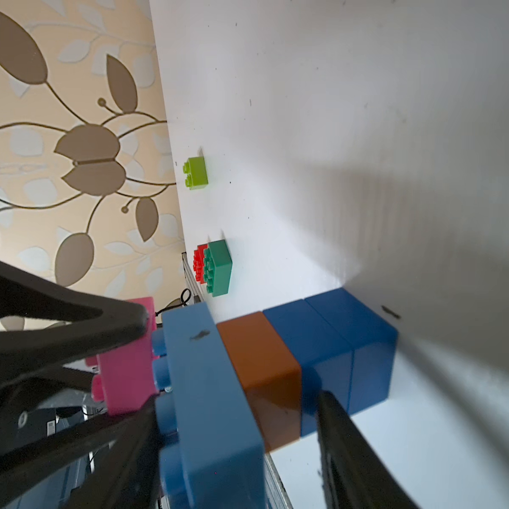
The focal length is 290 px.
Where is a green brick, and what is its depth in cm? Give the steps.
Position in the image: (218, 257)
Endpoints: (216, 296), (219, 240)
Size in pixels = √((219 - 216)² + (296 - 240)²) = 56 px
Actual size ≈ 5.7 cm
Depth = focal length · actual size / size in pixels = 290 · 5.7 / 56 = 29.5 cm
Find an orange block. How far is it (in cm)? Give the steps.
Position in the image: (269, 370)
Endpoints: (242, 388), (299, 365)
Size in pixels = √((299 - 242)² + (388 - 365)²) = 61 px
Actual size ≈ 1.8 cm
Depth = focal length · actual size / size in pixels = 290 · 1.8 / 61 = 8.6 cm
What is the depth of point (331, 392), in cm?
9.1
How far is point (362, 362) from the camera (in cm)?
9.1
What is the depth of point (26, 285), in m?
0.127
